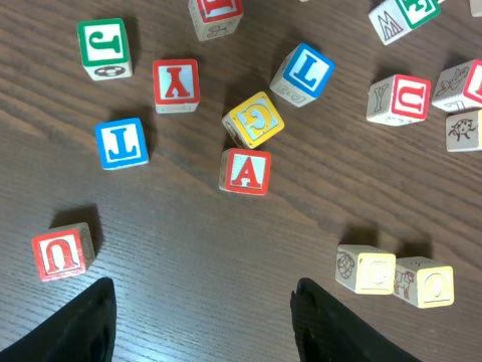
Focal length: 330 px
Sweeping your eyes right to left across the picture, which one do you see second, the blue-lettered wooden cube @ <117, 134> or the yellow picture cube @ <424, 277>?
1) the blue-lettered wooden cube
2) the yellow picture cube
1)
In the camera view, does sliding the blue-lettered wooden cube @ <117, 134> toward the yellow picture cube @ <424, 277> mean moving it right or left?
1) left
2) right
2)
